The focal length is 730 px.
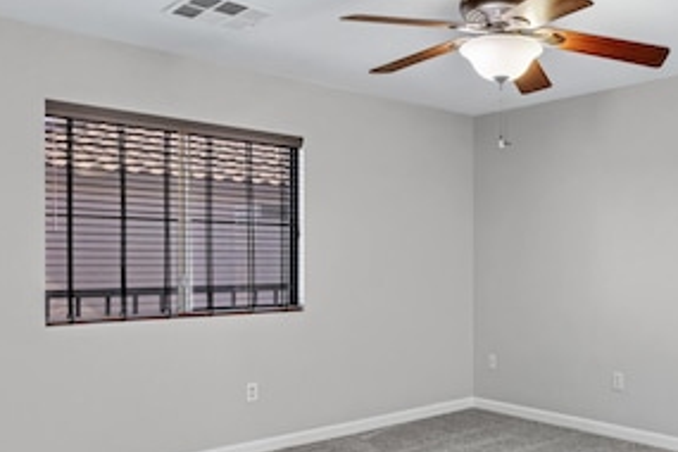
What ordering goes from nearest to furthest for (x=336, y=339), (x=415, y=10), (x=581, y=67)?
(x=415, y=10) < (x=581, y=67) < (x=336, y=339)

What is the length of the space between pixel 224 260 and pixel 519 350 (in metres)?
2.27

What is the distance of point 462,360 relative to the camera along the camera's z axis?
18.8 feet

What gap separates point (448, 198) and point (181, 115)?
7.02 feet

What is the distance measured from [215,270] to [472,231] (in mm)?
2139

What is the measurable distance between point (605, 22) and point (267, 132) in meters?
2.22

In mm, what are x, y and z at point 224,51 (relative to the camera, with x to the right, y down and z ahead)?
(-600, -974, 4389)

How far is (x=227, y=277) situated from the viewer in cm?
474

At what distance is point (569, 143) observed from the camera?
16.6 feet

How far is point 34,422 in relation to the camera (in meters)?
4.00

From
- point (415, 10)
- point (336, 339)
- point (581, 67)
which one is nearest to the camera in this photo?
point (415, 10)

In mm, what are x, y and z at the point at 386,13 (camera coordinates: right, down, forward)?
(247, -1006, 3561)

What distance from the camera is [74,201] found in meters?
4.22

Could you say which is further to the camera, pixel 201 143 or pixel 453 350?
pixel 453 350

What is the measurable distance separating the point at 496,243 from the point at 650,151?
1.50 metres

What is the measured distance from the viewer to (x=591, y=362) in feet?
16.0

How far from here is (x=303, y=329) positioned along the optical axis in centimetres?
493

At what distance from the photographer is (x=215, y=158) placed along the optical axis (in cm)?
470

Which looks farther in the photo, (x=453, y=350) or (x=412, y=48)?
(x=453, y=350)

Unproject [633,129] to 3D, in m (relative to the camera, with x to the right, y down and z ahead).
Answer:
(1.95, -0.64, 4.63)

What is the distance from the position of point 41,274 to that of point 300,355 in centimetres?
162

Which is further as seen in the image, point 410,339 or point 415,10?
point 410,339

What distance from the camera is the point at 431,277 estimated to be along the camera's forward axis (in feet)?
18.3
